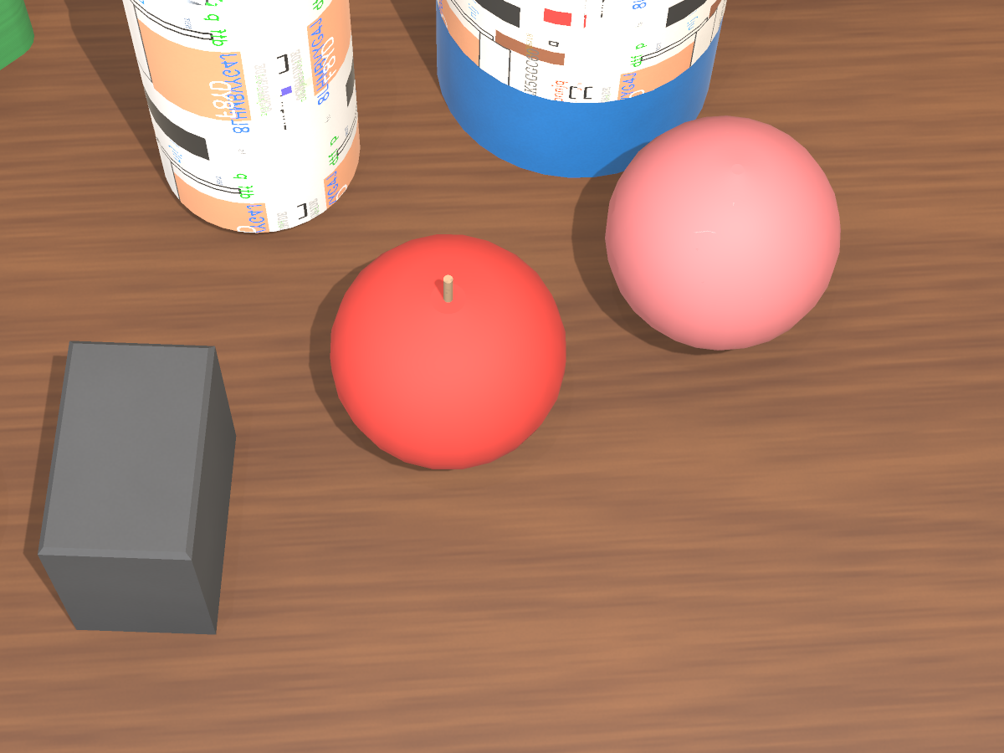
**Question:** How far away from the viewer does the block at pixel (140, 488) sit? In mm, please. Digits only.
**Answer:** 482

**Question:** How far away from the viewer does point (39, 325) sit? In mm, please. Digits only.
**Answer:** 568

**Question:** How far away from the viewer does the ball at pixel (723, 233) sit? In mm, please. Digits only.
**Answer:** 515

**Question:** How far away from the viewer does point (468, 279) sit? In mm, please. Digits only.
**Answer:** 510

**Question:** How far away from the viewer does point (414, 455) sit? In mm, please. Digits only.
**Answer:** 520

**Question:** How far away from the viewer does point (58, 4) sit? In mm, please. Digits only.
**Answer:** 622

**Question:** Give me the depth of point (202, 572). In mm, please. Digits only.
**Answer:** 493

